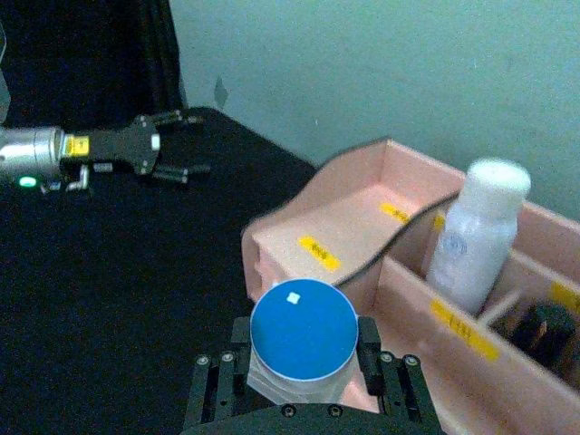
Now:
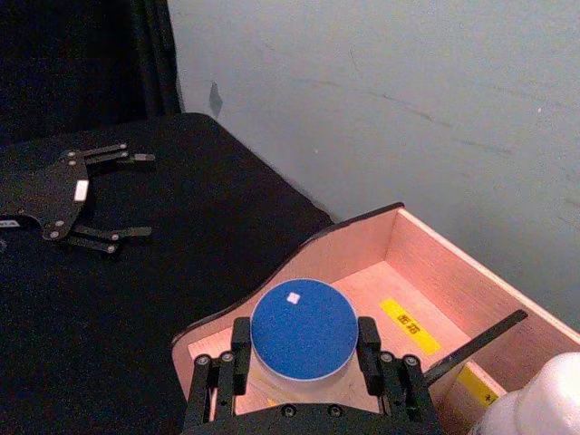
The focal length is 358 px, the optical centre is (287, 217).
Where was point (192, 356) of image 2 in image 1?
[256, 239]
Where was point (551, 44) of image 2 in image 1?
[478, 21]
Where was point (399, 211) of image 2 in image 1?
[387, 143]
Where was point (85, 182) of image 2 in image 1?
[157, 137]
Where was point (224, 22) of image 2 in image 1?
[229, 24]
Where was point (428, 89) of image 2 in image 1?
[401, 60]
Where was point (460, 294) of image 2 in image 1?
[433, 189]
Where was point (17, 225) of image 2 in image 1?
[111, 168]
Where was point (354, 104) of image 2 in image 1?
[346, 79]
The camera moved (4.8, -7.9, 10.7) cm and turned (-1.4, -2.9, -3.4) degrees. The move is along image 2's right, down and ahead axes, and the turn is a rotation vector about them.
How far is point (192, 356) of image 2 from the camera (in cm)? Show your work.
Same point in image 1: (256, 239)
Lens distortion: small
With the camera's turn undone = (256, 239) rotated by (1.4, 2.9, 3.4) degrees = (273, 229)
Shift in y = 229 - 356 = -127 px
Pixels from centre = 229 - 217 = 12 px
Depth = (focal length * move down - pixels from centre * move ahead) / shift = (358 * (-7.9) - 12 * 10.7) / (-127) = (-2828.2 - 128.4) / (-127) = -2956.6 / (-127) = 23.3 cm
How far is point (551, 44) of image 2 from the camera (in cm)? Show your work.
Same point in image 1: (478, 21)
Lens distortion: small
With the camera's turn undone = (478, 21) rotated by (1.4, 2.9, 3.4) degrees = (517, 16)
Shift in x = 517 - 551 = -34 px
Pixels from centre = 517 - 287 = 230 px
Depth = (focal length * move right - pixels from centre * move ahead) / shift = (358 * 4.8 - 230 * 10.7) / (-34) = (1718.4 - 2461) / (-34) = -742.6 / (-34) = 21.8 cm
